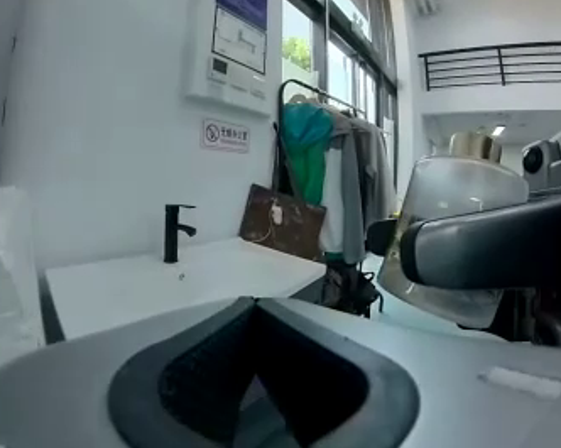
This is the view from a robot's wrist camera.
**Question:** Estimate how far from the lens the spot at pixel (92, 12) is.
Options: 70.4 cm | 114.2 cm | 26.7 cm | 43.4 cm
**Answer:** 43.4 cm

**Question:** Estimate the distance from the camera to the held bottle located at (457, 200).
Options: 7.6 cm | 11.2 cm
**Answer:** 11.2 cm

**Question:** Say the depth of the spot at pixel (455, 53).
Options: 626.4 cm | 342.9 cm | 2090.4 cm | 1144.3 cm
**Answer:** 342.9 cm

